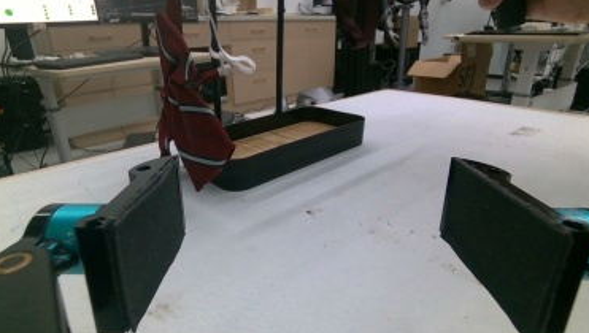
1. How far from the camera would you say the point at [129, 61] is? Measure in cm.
I'd say 140 cm.
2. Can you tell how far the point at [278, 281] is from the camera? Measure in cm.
Somewhere near 20 cm.
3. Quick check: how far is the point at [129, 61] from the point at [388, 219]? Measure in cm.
About 145 cm apart.
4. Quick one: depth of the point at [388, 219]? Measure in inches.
That's 10 in.
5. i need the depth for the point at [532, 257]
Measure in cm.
Depth: 7 cm.
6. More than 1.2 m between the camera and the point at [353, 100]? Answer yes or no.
No
